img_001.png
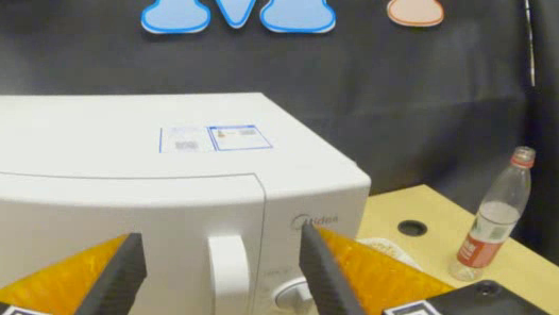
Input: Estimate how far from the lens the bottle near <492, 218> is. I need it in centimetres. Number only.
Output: 38.8
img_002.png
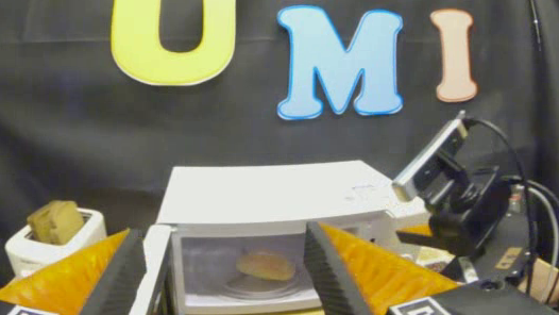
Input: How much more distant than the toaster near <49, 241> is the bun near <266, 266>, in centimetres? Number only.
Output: 17.0
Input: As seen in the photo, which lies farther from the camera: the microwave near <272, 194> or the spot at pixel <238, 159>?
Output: spot at pixel <238, 159>
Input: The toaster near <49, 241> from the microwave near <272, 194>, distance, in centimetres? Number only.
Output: 41.1
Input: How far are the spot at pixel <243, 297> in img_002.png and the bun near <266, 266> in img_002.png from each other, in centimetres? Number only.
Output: 8.5
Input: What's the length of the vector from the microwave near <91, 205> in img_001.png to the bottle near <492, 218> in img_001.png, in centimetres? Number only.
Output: 45.3
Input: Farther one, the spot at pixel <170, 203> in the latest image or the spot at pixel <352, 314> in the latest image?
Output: spot at pixel <170, 203> in the latest image
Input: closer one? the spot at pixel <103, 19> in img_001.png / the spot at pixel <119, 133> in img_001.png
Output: spot at pixel <119, 133> in img_001.png
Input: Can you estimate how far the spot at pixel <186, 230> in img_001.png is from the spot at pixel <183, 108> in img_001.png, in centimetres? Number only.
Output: 20.6
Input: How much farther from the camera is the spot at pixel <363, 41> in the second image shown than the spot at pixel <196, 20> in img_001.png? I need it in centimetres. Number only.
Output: 32.9
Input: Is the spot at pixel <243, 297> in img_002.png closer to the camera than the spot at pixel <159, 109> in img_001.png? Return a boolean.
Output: False
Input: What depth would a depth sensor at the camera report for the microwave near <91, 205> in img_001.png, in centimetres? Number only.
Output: 17.6
